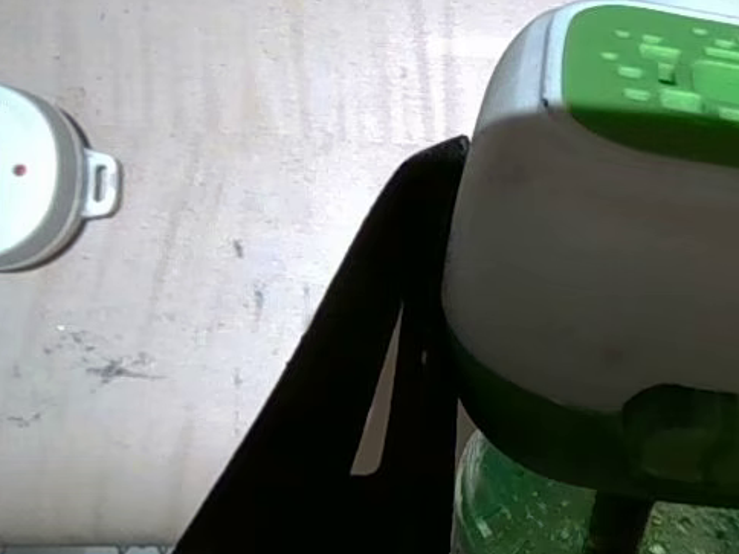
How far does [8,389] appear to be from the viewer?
32.8 cm

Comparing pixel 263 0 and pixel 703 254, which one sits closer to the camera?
pixel 703 254

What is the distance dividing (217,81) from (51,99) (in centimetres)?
4.9

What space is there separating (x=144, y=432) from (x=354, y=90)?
12.5 centimetres

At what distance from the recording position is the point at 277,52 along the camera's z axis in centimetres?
33.2

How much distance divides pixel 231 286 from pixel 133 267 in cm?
2.9

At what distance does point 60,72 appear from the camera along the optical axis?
1.090ft

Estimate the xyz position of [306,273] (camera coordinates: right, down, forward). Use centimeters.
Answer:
(-1.8, -0.1, 32.7)

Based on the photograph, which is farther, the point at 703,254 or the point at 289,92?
the point at 289,92

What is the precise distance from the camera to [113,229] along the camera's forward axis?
330mm

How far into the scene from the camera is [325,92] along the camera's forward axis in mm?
331

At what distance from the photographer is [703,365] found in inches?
3.10

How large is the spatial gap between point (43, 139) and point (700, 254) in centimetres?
26.2

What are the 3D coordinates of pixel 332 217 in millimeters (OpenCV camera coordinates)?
(-10, -20, 328)

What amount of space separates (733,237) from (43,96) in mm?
288

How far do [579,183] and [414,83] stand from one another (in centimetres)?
25.3

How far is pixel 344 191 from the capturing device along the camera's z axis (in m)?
0.33

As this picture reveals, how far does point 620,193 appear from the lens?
0.271ft

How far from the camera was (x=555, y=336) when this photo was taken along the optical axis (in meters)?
0.08

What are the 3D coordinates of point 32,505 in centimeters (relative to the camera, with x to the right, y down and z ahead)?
(-9.6, 6.7, 32.6)
